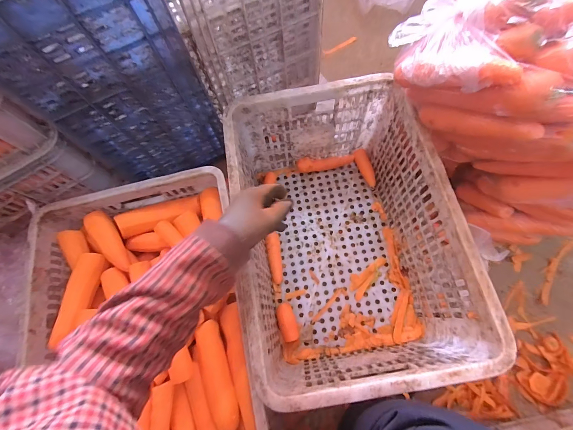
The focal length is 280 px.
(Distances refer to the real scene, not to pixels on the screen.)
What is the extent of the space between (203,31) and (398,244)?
59.8cm

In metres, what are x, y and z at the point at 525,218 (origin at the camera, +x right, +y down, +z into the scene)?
(0.476, 0.006, 0.556)

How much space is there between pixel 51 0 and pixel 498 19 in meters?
0.547

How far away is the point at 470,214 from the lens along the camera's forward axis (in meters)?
0.628

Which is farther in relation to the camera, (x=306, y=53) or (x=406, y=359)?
(x=306, y=53)

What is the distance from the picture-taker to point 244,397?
16.74 inches

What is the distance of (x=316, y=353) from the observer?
0.614 metres

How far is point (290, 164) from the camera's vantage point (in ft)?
2.507

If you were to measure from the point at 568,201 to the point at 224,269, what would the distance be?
528mm

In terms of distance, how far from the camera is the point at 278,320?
24.38 inches

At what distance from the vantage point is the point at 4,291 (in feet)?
1.512

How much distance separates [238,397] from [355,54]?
3.368 ft

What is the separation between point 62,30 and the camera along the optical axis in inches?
14.78

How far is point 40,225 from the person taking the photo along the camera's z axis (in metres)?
0.483

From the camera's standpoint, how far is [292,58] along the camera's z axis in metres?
0.637

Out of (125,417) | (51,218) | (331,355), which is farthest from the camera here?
(331,355)

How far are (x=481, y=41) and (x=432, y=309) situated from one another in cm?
45.9

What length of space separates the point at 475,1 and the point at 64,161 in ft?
2.409

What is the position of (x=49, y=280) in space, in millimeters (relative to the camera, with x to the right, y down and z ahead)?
(-409, 112, 480)

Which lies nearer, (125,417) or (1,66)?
(125,417)

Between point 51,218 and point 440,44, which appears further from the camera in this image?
point 51,218

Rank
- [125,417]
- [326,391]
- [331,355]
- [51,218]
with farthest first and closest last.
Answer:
[331,355] > [51,218] > [326,391] > [125,417]

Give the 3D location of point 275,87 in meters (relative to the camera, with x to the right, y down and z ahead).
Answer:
(-0.027, -0.314, 0.685)
